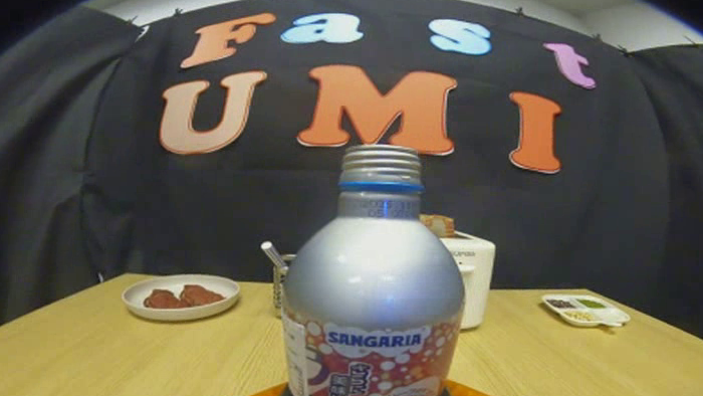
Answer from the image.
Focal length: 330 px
### Compare the spot at pixel (254, 116) with the spot at pixel (310, 343): which one is closer to the camera?
spot at pixel (310, 343)

### Report the depth value at the spot at pixel (429, 300). (in inches) Leave out the unit.
3.5

### What's the depth to the spot at pixel (428, 378)? (in inches) Leave out the unit.
3.6

### Depth reading at the spot at pixel (602, 106)? (in inches) Leave out the unit.
28.1

